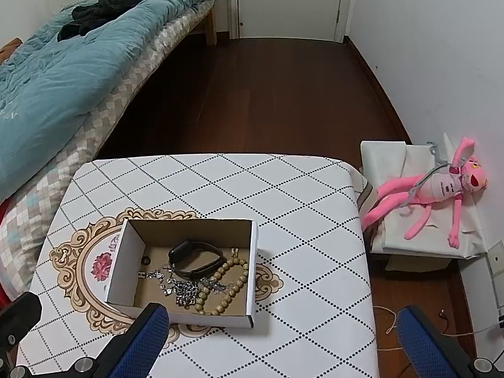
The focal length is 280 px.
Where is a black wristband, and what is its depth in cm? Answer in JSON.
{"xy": [178, 253], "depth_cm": 34.8}
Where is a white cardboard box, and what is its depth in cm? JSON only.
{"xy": [151, 239], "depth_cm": 36.3}
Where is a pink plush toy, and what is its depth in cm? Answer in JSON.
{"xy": [429, 188], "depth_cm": 72.3}
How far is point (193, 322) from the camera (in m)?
0.313
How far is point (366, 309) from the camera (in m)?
0.347
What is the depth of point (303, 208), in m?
0.430
